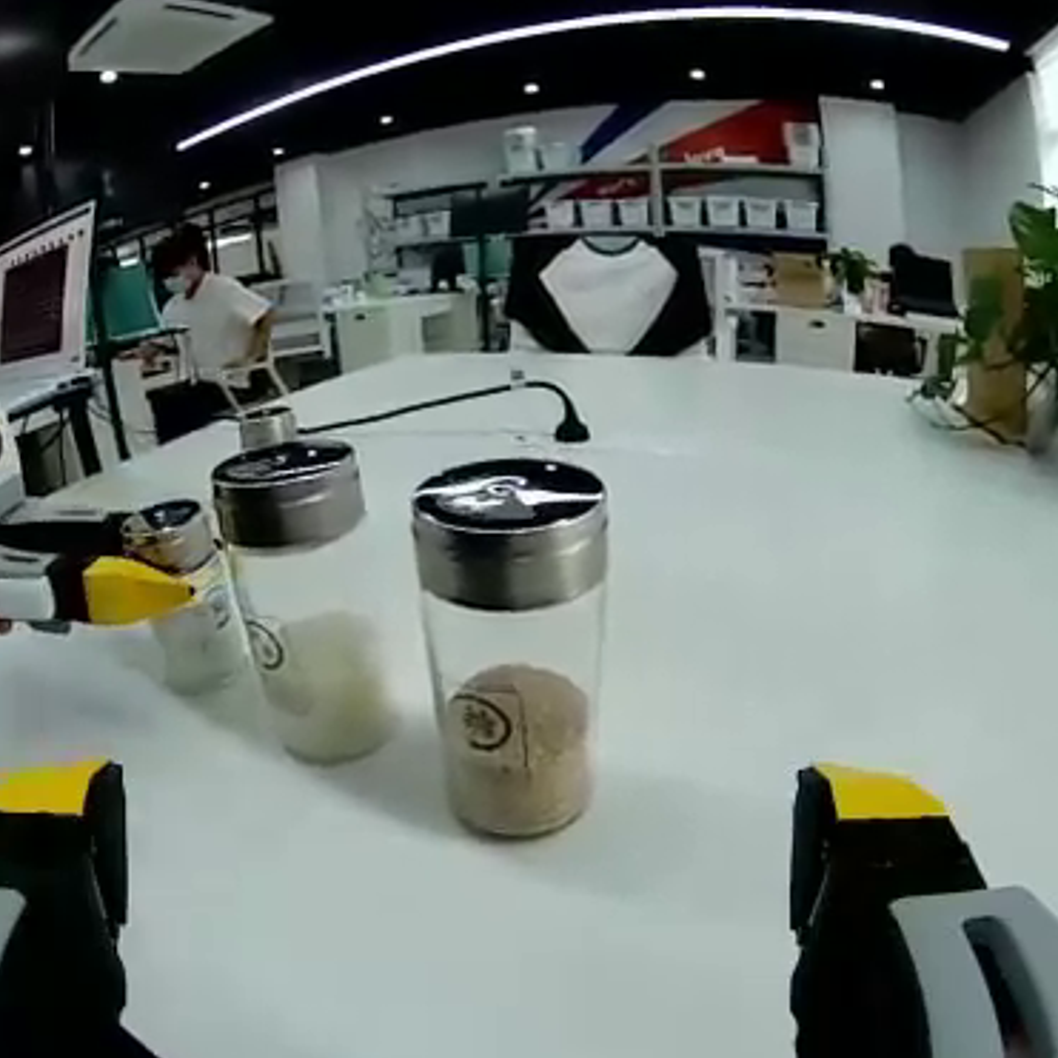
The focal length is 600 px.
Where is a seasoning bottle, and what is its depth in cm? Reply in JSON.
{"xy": [511, 548], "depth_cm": 14.1}
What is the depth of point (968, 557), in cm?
31.2
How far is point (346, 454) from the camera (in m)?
0.20
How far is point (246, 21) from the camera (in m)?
2.25
